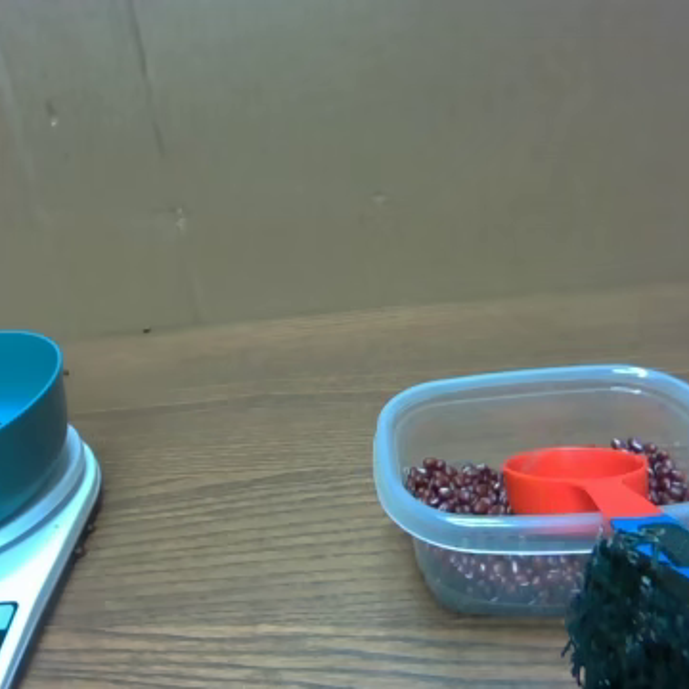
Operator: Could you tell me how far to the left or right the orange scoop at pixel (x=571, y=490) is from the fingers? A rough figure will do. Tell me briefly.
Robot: Approximately 12 cm right.
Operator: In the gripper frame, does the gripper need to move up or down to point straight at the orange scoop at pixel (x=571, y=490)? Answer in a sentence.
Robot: It's down.
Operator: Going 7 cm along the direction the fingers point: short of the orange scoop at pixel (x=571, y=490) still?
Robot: yes
